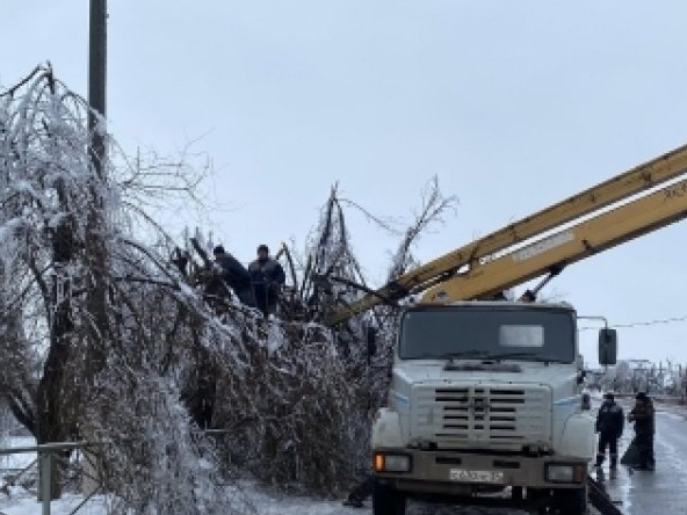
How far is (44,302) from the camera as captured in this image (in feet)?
36.6

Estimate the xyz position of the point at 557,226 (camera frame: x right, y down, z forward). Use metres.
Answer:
(2.91, -0.41, 13.54)

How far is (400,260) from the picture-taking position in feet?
63.1

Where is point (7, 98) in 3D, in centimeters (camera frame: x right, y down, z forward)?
(-402, -191, 1154)

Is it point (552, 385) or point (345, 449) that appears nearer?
point (552, 385)

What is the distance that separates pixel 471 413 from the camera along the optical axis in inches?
403

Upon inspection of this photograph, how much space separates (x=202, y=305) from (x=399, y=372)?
263 cm

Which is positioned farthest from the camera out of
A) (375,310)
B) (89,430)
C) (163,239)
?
(375,310)

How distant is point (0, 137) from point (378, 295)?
576cm

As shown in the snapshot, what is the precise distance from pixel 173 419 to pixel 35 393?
2381 mm

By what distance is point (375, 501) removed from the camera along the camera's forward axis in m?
10.7

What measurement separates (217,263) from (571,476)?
6.00 meters

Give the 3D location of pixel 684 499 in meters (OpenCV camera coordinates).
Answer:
(5.36, 3.83, 15.47)

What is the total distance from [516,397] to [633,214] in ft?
12.8

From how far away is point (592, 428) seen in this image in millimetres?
10457

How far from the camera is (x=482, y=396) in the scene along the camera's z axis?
10.2m

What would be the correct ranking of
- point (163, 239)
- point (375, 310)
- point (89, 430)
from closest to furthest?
point (89, 430) → point (163, 239) → point (375, 310)

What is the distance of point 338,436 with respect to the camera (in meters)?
13.7

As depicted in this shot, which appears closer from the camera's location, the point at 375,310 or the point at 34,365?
the point at 34,365

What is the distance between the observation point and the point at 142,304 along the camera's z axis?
11.7m

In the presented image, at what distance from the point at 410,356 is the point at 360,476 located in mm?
3405

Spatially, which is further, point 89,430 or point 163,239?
point 163,239

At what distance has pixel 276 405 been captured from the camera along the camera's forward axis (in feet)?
43.1
